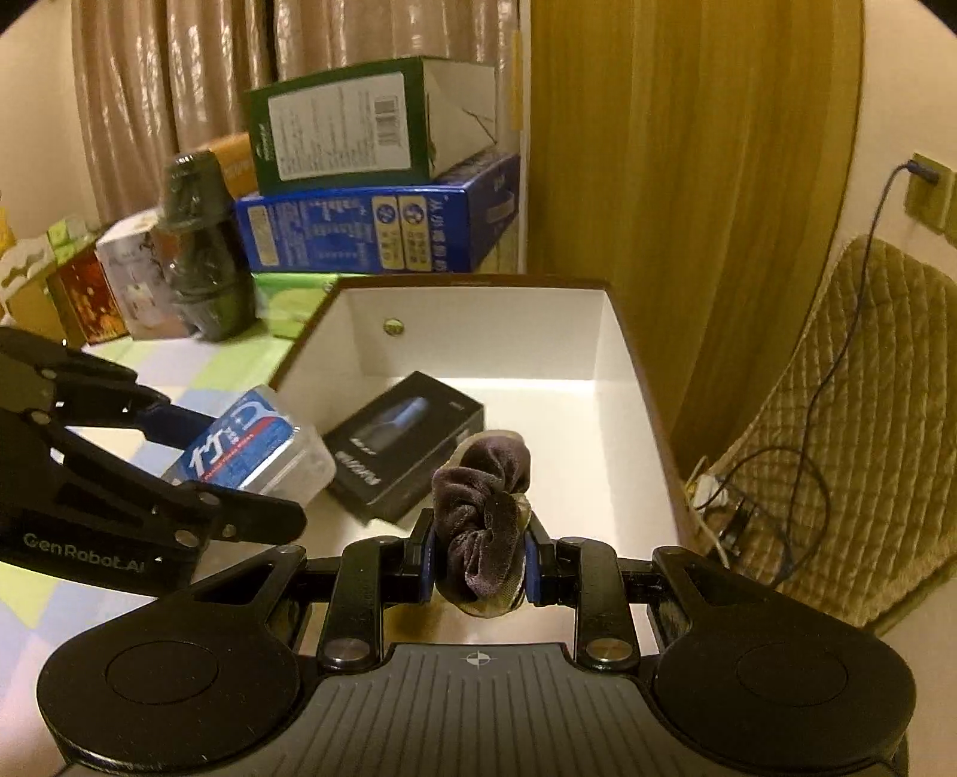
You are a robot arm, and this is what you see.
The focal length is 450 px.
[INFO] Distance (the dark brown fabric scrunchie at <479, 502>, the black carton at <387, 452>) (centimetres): 21.0
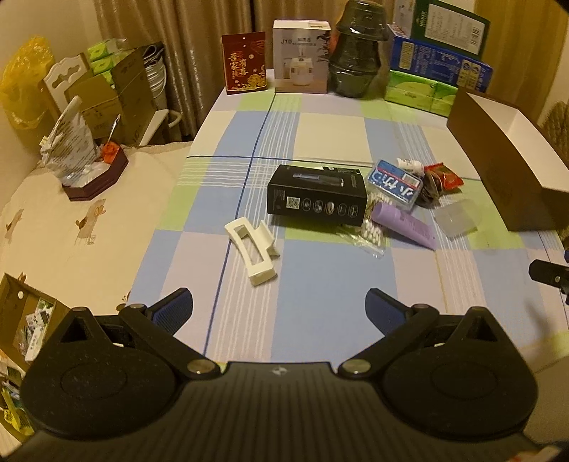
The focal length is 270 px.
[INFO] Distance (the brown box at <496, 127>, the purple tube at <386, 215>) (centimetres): 33.4
